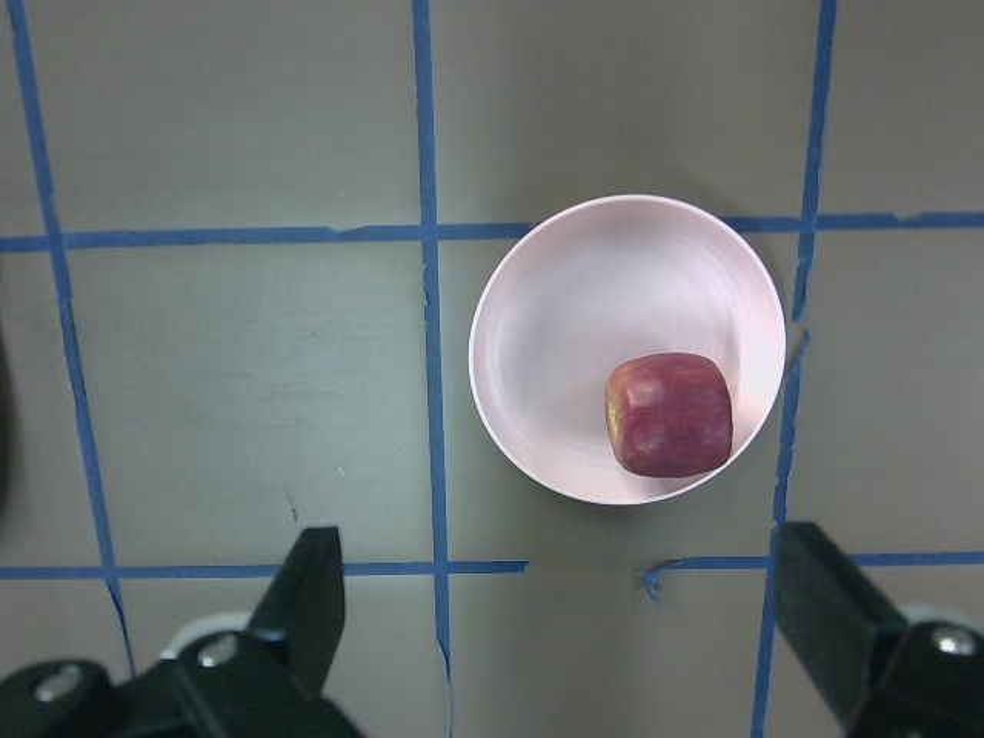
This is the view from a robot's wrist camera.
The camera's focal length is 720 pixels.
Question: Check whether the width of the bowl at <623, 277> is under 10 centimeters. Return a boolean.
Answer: false

